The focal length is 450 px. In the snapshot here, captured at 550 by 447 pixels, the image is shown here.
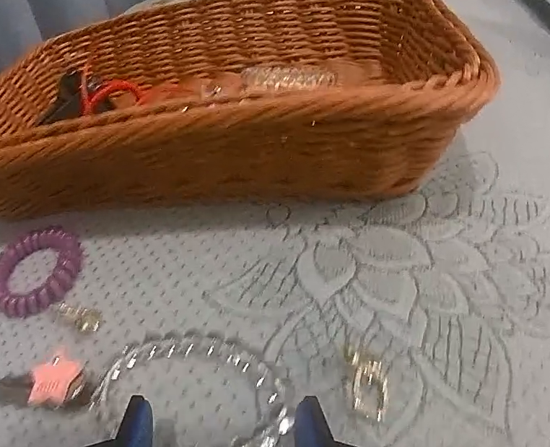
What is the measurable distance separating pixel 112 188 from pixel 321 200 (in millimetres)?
96

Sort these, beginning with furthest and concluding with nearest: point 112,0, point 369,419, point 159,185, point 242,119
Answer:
point 112,0 → point 159,185 → point 242,119 → point 369,419

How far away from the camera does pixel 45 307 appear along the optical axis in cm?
17.2

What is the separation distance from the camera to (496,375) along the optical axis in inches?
4.90

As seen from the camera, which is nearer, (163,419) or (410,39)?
(163,419)

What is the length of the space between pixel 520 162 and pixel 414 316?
12.3 cm

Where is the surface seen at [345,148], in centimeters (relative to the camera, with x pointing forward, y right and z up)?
(16.1, 2.6, 2.8)

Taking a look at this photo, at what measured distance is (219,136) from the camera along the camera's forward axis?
6.29 inches

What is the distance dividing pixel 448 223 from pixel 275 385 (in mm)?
101

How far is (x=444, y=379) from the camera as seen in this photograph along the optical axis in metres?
0.127

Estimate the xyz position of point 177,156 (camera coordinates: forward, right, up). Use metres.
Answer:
(0.173, -0.038, 0.027)

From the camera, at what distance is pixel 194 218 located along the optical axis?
0.661 ft

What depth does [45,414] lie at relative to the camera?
134 millimetres

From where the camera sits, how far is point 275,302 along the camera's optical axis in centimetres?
15.8

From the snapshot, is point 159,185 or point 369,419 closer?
point 369,419

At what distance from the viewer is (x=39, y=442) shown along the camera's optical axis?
126mm

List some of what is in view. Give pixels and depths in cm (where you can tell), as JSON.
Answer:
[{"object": "wicker basket", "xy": [228, 159], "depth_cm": 17.4}, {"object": "small silver charm", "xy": [78, 316], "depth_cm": 16.6}, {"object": "clear bead bracelet", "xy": [206, 398]}, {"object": "gold clasp", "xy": [367, 388], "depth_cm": 12.8}, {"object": "purple coil hair tie", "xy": [36, 280]}, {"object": "pink star clip", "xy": [51, 385], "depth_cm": 13.2}]

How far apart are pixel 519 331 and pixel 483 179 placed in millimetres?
87
